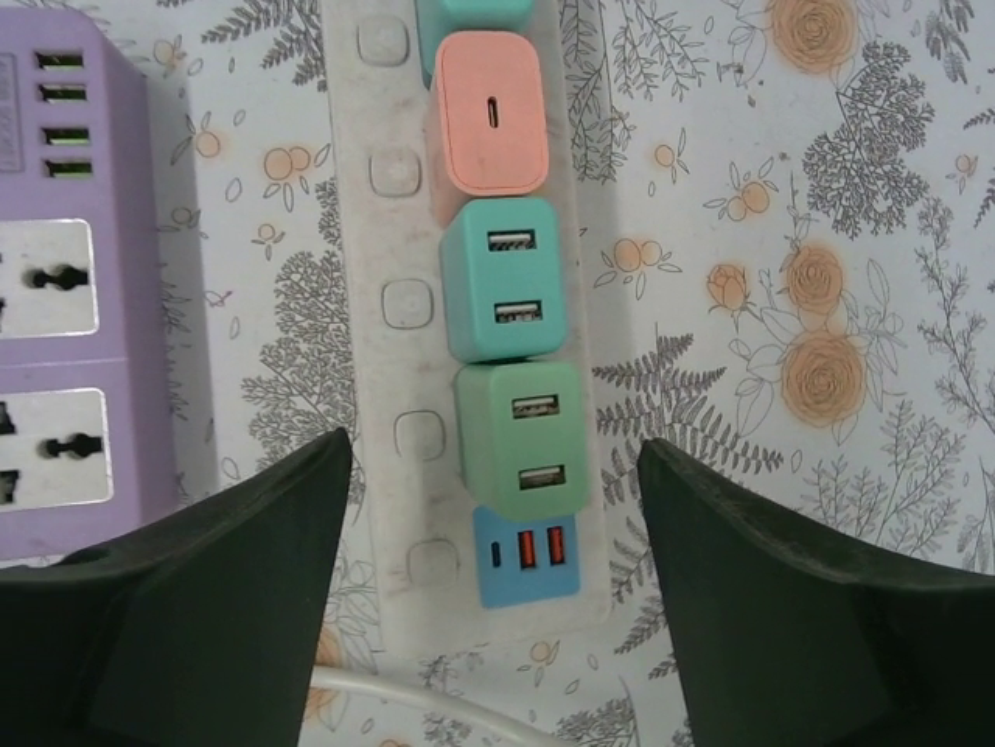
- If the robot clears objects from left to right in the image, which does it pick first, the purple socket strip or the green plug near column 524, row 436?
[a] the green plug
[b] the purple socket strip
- b
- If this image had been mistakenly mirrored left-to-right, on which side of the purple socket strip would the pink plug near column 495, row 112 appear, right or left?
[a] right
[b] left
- b
